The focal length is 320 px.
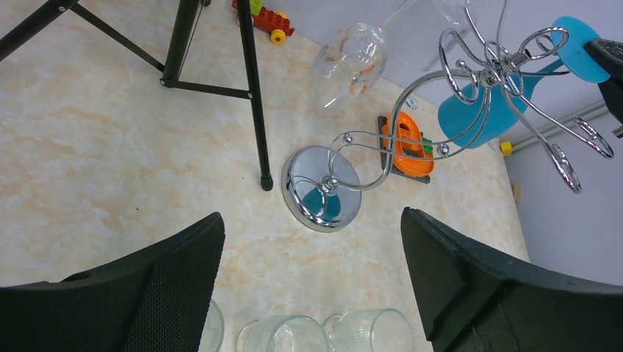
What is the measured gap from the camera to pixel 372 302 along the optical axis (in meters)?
0.50

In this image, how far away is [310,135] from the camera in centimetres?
56.5

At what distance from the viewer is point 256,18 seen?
573 mm

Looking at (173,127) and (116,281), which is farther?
(173,127)

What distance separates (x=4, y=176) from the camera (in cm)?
32.5

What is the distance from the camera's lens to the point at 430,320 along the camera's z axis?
0.11 meters

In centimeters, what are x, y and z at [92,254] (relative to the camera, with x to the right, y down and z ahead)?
(-24.3, 8.4, 33.9)

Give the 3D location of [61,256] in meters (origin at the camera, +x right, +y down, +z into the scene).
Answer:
(-0.265, 0.083, 0.325)

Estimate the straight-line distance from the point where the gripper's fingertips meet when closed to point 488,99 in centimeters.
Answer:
25.0

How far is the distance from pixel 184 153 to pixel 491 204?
0.73m

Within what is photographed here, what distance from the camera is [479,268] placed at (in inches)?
3.14

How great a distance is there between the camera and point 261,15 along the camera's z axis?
576 mm

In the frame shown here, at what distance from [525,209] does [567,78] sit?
364mm

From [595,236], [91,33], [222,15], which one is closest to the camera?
[91,33]

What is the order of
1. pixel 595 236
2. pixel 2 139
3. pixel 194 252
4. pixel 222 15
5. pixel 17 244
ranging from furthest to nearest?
1. pixel 595 236
2. pixel 222 15
3. pixel 2 139
4. pixel 17 244
5. pixel 194 252

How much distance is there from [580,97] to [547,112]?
7.4cm

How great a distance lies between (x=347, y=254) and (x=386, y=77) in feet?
1.48

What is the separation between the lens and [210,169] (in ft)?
1.46

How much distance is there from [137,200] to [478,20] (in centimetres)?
67.2

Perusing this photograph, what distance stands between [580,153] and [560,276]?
97.9 cm

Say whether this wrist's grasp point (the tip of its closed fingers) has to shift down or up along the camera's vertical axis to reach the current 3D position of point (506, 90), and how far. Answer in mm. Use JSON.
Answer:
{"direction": "up", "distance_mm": 92}

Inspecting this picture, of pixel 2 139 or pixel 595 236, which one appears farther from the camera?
pixel 595 236

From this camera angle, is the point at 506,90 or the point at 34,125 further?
the point at 34,125

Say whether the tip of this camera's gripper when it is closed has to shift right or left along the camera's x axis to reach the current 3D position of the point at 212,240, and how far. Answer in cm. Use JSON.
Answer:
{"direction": "left", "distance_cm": 4.2}

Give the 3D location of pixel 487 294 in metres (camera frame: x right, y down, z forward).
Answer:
(0.041, 0.029, 0.076)

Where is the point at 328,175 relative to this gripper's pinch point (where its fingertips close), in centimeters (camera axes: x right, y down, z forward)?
(1.9, -2.0, 36.1)

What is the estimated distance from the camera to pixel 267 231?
1.491ft
